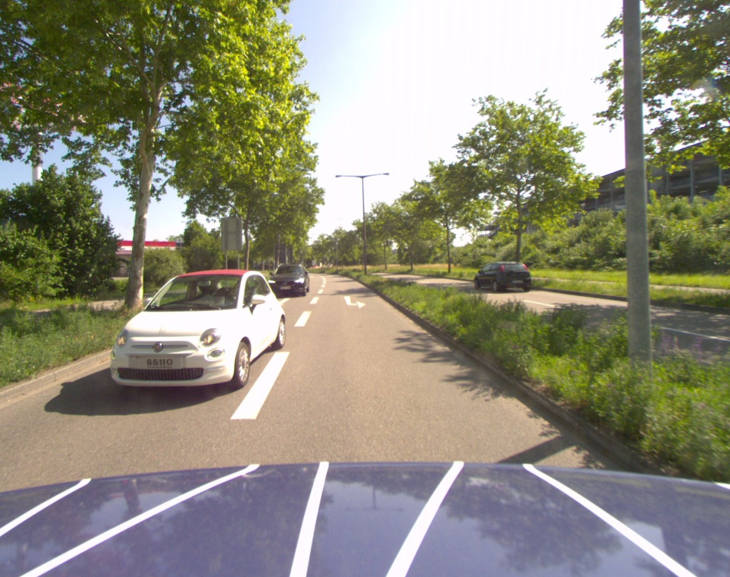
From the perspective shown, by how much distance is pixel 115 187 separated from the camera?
13504 millimetres

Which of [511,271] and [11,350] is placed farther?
[511,271]

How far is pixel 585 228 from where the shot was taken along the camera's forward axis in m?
46.0

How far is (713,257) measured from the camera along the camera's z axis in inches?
1014

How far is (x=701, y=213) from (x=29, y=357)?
4510cm

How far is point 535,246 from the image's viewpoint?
53.9 m

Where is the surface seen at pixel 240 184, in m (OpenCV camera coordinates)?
(-7.51, -6.18, 22.57)

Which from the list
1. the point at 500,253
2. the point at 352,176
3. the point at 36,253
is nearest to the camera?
the point at 36,253

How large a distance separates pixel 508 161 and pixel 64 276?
2824cm

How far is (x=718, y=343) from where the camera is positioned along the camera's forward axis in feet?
27.2

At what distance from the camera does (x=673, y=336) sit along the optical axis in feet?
29.1

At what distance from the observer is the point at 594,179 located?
23.4 meters

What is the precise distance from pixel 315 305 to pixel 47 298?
44.6 feet

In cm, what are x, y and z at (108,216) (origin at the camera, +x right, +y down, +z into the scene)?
(-1404, -388, 2008)

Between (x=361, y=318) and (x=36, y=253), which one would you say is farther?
(x=36, y=253)

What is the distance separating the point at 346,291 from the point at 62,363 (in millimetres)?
17941

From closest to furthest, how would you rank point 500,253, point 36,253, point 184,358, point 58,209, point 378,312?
point 184,358 → point 378,312 → point 36,253 → point 58,209 → point 500,253

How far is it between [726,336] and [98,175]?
1947 cm

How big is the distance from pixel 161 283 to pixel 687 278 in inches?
1275

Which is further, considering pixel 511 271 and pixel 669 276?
pixel 669 276

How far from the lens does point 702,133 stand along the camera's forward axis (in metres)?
14.0

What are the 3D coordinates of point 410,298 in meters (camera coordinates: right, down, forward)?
(1.41, 0.32, 13.39)

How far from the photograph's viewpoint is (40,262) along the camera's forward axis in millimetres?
15979
